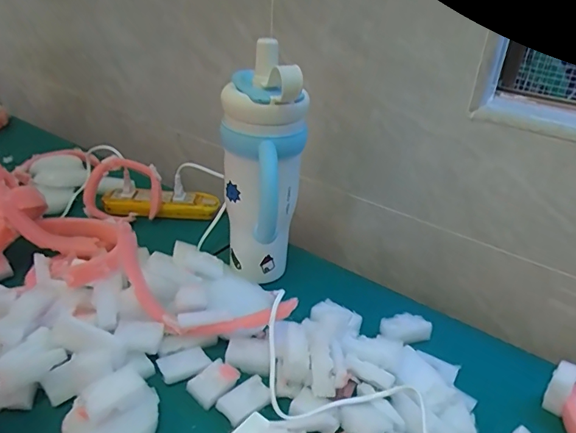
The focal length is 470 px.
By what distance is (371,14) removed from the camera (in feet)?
2.143

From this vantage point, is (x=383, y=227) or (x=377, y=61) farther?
(x=383, y=227)

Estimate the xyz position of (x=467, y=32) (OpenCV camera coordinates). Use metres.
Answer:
(0.223, -0.227, 0.581)

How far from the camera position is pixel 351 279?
2.436 feet

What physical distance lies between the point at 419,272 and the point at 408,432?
36.2cm

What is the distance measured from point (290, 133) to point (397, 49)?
0.250 metres

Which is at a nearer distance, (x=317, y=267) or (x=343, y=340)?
(x=343, y=340)

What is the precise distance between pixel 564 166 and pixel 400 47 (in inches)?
10.32

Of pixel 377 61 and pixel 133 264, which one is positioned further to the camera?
pixel 377 61

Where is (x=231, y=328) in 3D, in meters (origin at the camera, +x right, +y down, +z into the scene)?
(-0.062, 0.121, 0.508)

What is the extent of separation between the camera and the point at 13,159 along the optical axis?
91.0cm

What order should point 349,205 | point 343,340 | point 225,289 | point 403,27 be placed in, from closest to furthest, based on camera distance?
point 343,340 < point 225,289 < point 403,27 < point 349,205

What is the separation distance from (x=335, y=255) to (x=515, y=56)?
42.0cm

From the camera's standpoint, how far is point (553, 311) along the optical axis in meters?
0.645

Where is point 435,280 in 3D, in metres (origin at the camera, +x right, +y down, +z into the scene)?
(0.237, 0.102, 0.753)

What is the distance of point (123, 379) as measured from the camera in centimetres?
42.8

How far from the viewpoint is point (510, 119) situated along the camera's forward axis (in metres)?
0.592

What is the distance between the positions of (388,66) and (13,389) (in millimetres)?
593

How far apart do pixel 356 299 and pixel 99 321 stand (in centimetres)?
39.9

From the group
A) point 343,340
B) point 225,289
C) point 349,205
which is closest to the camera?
point 343,340

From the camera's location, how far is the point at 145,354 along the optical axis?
1.570 ft

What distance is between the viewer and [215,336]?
1.701 ft

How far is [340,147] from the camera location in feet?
2.470
